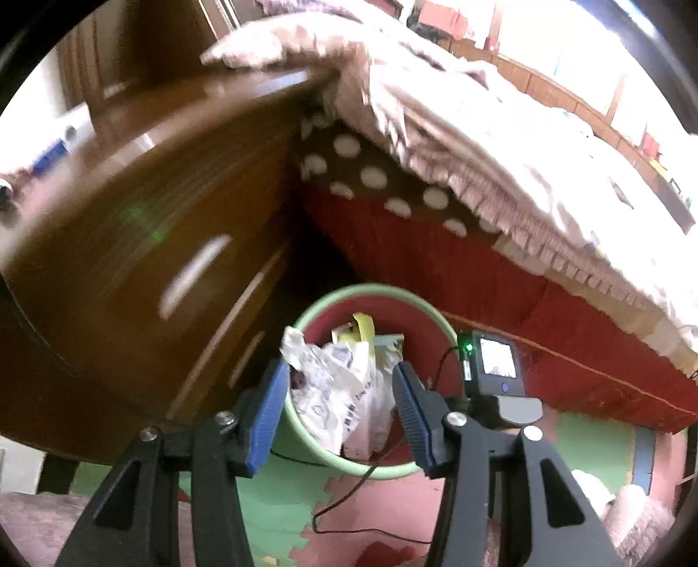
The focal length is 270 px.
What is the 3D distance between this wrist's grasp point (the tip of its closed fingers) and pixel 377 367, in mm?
319

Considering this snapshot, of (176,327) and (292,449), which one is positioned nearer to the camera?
(176,327)

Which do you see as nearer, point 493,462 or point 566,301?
point 493,462

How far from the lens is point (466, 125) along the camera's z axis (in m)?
0.22

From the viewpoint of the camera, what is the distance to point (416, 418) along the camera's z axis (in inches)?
3.17

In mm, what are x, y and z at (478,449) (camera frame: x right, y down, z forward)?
(40, 43, 59)

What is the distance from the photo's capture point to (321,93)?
241mm

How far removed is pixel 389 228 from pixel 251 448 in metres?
0.33

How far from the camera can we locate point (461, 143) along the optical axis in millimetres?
229

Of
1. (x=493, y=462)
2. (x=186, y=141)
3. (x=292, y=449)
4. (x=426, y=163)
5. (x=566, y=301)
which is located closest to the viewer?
(x=493, y=462)

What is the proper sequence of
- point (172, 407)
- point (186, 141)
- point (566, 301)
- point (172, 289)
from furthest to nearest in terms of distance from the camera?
point (566, 301)
point (172, 407)
point (172, 289)
point (186, 141)

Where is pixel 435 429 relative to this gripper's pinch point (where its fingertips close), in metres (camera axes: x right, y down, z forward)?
(0.030, 0.006, -0.059)

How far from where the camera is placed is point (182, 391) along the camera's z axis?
235 millimetres

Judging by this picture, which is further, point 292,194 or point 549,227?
point 292,194

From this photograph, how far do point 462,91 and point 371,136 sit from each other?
0.15 metres

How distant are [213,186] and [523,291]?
16.60 inches

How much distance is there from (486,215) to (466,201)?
2.9 cm

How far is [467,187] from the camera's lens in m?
0.26

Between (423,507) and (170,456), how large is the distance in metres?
0.56

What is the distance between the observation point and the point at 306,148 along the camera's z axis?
304 millimetres

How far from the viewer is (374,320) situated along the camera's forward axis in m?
0.42

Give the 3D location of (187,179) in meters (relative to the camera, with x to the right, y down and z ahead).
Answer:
(-0.103, -0.082, 0.150)

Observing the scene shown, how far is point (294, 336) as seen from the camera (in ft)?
1.02

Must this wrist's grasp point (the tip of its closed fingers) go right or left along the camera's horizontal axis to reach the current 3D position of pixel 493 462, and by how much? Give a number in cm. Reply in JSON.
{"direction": "right", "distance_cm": 4.9}

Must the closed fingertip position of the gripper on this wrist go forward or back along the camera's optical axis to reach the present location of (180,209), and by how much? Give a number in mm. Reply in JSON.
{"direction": "forward", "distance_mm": 27}

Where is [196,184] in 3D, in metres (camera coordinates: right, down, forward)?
(-0.102, -0.082, 0.161)

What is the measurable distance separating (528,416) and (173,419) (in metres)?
0.37
